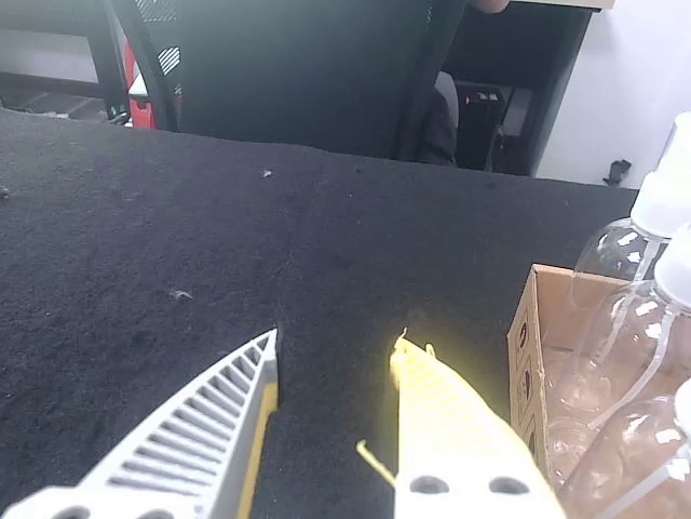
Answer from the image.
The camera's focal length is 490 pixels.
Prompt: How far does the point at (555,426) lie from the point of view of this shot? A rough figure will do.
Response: About 24 centimeters from the camera.

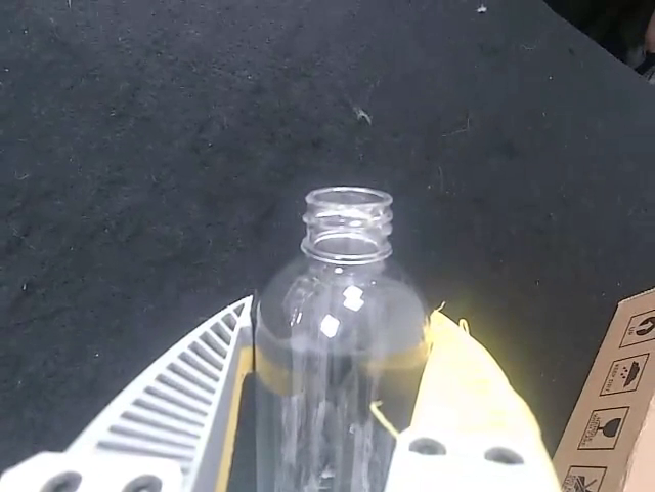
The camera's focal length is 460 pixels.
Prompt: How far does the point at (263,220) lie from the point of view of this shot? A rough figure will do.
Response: About 26 centimeters from the camera.

